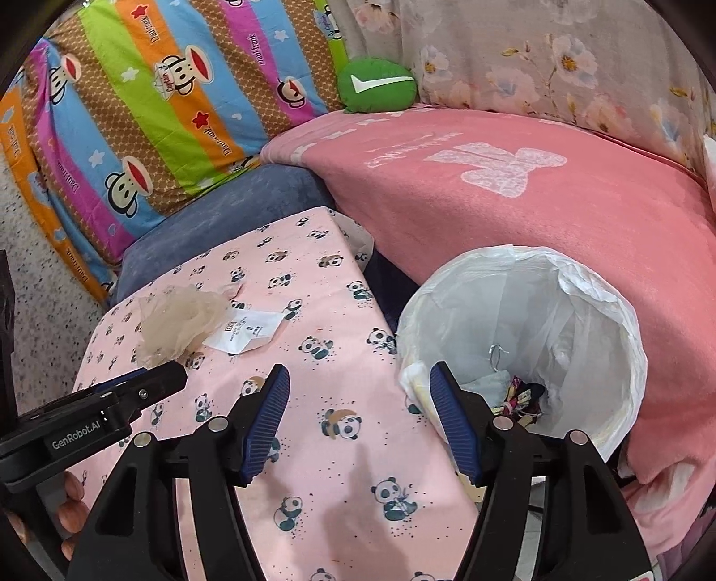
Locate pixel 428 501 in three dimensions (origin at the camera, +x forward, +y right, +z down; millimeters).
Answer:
(158, 49, 145)

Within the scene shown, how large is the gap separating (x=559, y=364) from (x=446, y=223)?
276mm

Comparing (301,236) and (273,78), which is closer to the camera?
(301,236)

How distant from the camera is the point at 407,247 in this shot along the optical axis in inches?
21.51

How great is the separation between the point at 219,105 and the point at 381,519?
1.183 meters

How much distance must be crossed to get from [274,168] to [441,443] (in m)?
0.984

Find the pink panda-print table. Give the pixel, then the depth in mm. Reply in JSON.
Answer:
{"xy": [322, 424], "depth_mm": 222}

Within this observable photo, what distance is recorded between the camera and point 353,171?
563 millimetres

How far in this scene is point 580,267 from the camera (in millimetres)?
241

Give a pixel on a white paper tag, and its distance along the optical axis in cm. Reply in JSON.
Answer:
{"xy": [246, 333], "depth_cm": 30.0}

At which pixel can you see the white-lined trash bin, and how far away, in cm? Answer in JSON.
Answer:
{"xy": [581, 313], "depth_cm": 25.0}

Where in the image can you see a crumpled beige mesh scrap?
(178, 323)

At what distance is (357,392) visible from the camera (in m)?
0.237

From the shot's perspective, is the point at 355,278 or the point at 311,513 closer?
the point at 311,513

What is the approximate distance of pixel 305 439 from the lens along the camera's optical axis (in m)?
0.214

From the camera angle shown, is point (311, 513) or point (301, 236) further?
point (301, 236)

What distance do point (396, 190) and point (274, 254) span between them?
0.797 feet

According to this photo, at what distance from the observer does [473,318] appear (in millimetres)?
360

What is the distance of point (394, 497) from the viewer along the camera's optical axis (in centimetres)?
16.6

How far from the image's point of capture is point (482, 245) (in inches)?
14.56

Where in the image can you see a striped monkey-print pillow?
(156, 103)

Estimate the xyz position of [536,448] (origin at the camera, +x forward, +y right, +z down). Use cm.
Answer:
(6.6, 5.6, 4.7)
